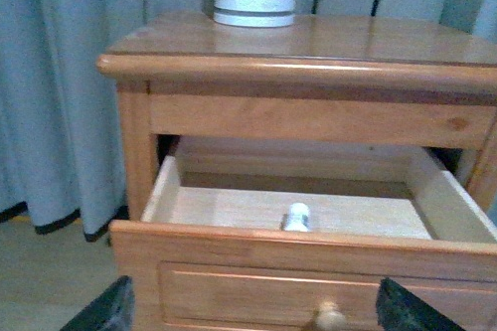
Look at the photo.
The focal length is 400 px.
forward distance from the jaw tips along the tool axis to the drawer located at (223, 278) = 7.8 inches
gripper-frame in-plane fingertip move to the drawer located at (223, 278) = left 0.1 inches and down 6.3 inches
